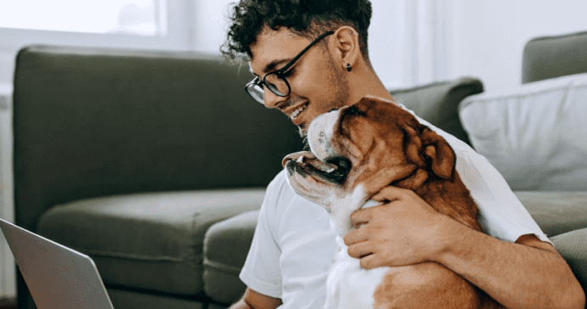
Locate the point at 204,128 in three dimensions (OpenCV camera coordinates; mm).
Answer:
(-359, -104, 2951)

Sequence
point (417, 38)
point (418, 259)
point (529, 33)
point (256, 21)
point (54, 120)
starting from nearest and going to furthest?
point (418, 259) → point (256, 21) → point (54, 120) → point (529, 33) → point (417, 38)

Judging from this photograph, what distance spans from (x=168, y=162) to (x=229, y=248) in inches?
40.8

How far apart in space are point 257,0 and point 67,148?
1.61m

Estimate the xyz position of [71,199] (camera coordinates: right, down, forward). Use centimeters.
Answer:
(-85, 17, 278)

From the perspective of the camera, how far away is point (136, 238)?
2237 millimetres

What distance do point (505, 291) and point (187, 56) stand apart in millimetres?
2296

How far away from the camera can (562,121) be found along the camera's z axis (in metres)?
2.26

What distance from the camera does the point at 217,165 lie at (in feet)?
9.70

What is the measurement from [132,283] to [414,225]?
1478mm

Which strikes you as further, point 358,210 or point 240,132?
point 240,132

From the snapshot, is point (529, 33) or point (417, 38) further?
point (417, 38)

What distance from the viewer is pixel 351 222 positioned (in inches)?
43.5

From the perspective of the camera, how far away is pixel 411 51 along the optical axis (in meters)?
3.92

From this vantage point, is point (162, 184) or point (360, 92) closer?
point (360, 92)

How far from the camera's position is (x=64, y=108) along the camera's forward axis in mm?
2778

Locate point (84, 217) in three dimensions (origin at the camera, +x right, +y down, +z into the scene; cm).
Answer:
(-71, 21, 247)

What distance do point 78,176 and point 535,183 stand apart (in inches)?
65.3

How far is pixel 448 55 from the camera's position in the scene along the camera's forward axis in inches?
151

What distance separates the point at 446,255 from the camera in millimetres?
986

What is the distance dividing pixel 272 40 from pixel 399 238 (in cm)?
53

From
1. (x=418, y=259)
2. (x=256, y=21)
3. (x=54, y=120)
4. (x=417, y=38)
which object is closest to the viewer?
(x=418, y=259)

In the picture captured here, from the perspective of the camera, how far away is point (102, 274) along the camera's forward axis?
2.40 meters
